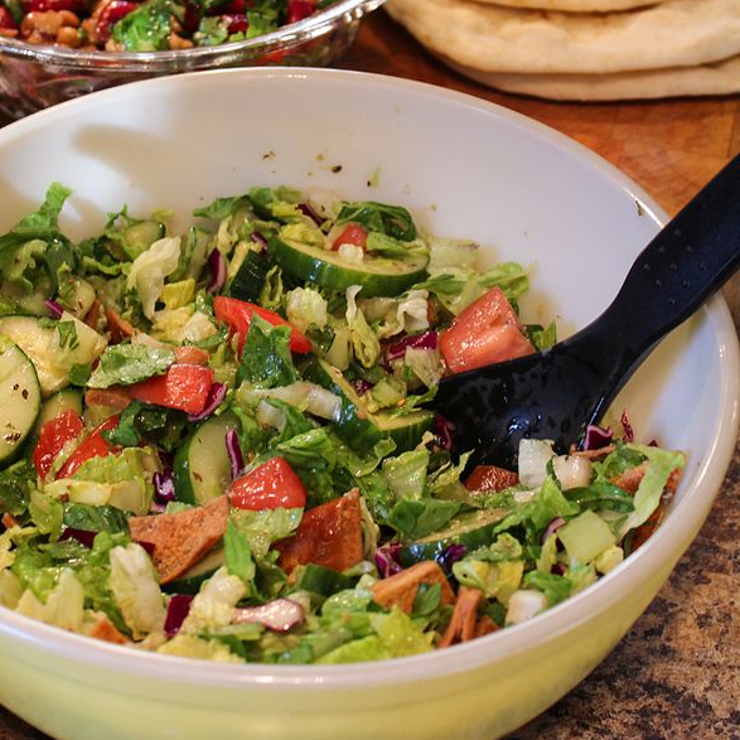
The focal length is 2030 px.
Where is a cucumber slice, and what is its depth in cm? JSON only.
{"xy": [348, 271], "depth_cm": 65.6}
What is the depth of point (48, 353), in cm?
64.2
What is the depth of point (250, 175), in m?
0.691
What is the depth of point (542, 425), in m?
0.630
